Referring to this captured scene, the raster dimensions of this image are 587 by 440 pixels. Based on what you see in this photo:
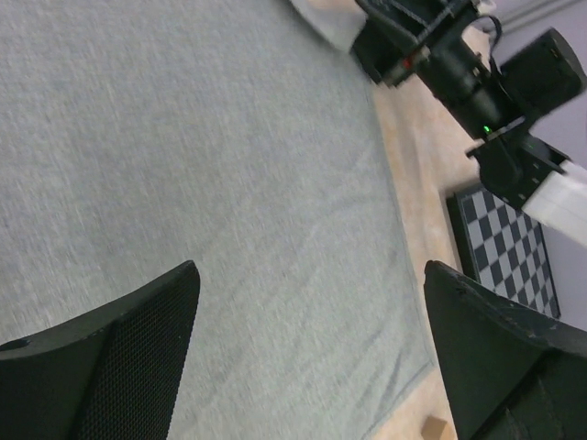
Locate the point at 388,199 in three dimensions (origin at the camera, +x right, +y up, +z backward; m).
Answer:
(0.114, 0.025, -0.469)

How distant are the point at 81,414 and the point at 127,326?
2.1 cm

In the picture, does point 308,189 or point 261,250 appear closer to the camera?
point 261,250

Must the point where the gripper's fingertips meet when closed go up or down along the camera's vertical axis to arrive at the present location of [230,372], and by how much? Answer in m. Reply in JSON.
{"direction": "down", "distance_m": 0.100}

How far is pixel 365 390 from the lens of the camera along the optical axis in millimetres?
403

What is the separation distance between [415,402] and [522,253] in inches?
14.25

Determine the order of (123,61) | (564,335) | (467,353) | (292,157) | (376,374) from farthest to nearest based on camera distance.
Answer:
1. (376,374)
2. (292,157)
3. (123,61)
4. (467,353)
5. (564,335)

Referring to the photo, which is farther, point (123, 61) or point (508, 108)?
point (508, 108)

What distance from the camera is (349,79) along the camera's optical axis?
0.452 metres

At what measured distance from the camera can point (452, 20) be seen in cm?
36.9

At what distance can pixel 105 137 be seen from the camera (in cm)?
27.5

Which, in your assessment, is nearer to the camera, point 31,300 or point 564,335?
point 564,335

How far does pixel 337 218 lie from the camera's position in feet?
1.346

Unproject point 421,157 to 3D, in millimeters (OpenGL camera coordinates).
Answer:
(174, 85, -529)

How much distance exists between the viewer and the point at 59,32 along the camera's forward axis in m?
0.265

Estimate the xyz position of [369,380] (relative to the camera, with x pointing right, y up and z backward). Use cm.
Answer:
(7.9, -16.8, -40.8)

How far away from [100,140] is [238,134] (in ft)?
0.368

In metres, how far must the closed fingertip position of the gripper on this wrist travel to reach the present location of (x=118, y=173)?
0.188

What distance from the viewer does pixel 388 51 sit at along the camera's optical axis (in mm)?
417

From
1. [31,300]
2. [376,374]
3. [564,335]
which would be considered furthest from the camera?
[376,374]

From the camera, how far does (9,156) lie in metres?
0.239

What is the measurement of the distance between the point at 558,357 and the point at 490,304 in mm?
32

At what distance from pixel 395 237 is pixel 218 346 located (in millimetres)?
253

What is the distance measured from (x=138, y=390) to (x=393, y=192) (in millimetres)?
419

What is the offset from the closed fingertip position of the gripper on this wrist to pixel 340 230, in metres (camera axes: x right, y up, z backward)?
(0.042, 0.008, -0.262)

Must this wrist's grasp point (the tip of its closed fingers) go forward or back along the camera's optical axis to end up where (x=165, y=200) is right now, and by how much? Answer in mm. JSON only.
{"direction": "forward", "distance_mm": 147}

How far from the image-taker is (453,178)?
0.580m
